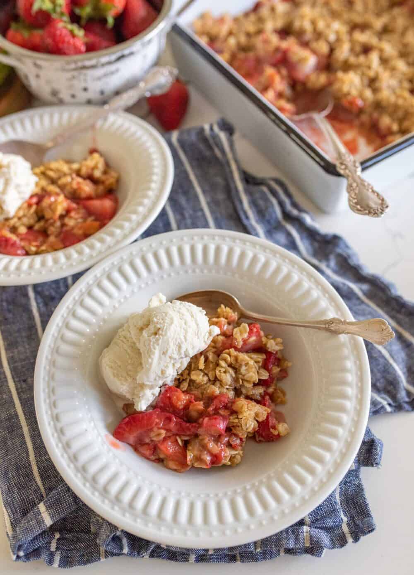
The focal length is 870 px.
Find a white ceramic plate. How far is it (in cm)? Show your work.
Position in the image: (262, 466)
Edge pixels: (37, 363), (366, 422)
Size in pixels = sqrt((366 - 37)^2 + (422 - 363)^2) = 334 px
Physical size ≈ 22.3 cm
Distance from the camera = focal length * physical size / size in pixels = 870 * 22.3 / 334 = 58.1 cm
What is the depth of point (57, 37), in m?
0.709
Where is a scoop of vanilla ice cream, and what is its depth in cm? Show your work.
Position in the image: (155, 349)
Edge pixels: (111, 389), (200, 308)
Size in pixels = sqrt((200 - 111)^2 + (389 - 308)^2) = 120 px
Physical size ≈ 8.2 cm
Distance from the camera = focal length * physical size / size in pixels = 870 * 8.2 / 120 = 59.4 cm
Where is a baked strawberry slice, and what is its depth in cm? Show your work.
Position in the image: (150, 425)
Edge pixels: (114, 431), (196, 423)
Size in pixels = sqrt((196 - 114)^2 + (431 - 423)^2) = 82 px
Physical size ≈ 5.5 cm
Distance from the camera = focal length * physical size / size in pixels = 870 * 5.5 / 82 = 58.4 cm
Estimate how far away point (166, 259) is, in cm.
64.1
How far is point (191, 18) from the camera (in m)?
0.839
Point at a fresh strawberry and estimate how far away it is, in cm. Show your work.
Position in the image: (170, 106)
Edge pixels: (161, 124), (181, 82)
Size in pixels = sqrt((181 - 161)^2 + (124 - 82)^2) = 47 px
Physical size ≈ 4.3 cm
Distance from the camera = focal length * physical size / size in pixels = 870 * 4.3 / 47 = 79.6 cm
